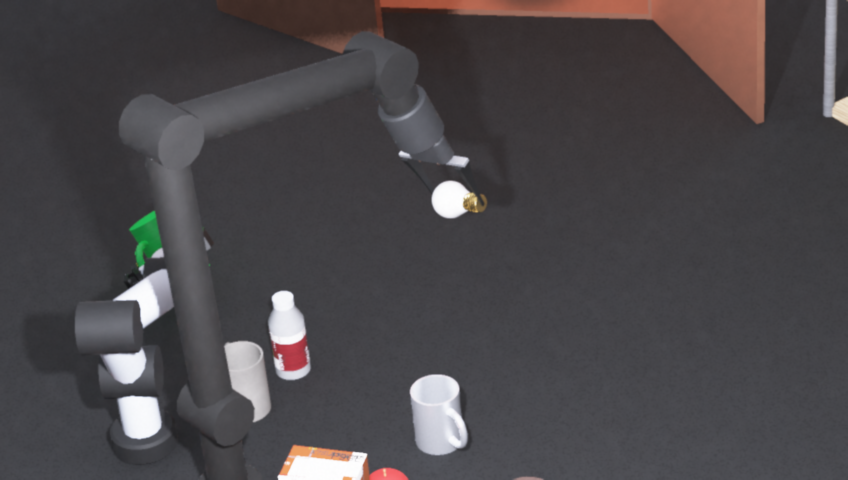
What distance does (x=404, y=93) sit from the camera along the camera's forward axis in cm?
295.3

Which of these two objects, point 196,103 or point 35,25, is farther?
point 35,25

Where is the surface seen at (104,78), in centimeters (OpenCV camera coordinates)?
(-57.8, -29.2, 399.7)

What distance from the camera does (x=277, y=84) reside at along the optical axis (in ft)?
9.154

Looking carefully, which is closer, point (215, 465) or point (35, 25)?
point (215, 465)

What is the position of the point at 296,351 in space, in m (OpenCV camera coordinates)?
(-0.185, 0.162, 3.211)

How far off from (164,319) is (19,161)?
0.564 meters

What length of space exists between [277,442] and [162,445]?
0.530 ft

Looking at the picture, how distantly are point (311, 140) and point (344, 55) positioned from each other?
0.875m

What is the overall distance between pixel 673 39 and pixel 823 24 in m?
0.270

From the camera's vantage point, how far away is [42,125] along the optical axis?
3.881 m

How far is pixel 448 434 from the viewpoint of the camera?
3.057 metres

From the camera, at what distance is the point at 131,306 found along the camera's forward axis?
114.77 inches

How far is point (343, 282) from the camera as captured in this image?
3.425m

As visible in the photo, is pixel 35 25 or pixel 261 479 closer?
pixel 261 479

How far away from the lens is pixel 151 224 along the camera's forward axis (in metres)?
3.346

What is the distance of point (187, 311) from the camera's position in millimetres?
2803
